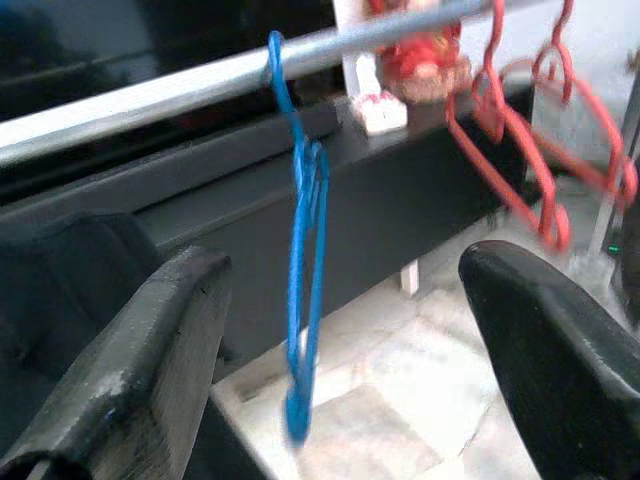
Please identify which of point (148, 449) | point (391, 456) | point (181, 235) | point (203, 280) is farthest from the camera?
point (391, 456)

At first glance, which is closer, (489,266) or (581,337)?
(581,337)

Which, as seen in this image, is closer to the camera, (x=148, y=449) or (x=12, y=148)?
(x=148, y=449)

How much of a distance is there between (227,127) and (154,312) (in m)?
0.910

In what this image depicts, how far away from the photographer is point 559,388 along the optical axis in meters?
0.067

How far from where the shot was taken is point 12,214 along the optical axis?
70.7cm

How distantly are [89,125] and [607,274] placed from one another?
0.875m

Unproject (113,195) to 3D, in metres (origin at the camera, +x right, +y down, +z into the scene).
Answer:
(-0.414, -0.087, 0.777)

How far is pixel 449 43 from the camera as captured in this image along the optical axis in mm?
1081

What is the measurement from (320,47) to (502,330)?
272mm

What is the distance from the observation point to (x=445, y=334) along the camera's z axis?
43.63 inches

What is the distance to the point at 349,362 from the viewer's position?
1.086 m

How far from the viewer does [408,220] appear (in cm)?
95.7

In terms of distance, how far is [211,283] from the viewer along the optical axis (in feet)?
0.279

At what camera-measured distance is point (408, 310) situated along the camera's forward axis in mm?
1208

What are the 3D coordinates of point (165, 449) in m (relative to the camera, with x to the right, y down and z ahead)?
(-0.026, 0.033, 0.064)

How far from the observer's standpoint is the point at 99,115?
242 mm

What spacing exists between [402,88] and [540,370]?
3.647 ft

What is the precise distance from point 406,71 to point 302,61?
857 mm

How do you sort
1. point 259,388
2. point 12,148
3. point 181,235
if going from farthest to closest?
point 259,388
point 181,235
point 12,148

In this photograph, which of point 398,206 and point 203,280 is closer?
point 203,280

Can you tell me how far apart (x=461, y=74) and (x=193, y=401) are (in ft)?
3.853

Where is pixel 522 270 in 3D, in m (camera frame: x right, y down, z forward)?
(0.041, 0.006, 0.084)
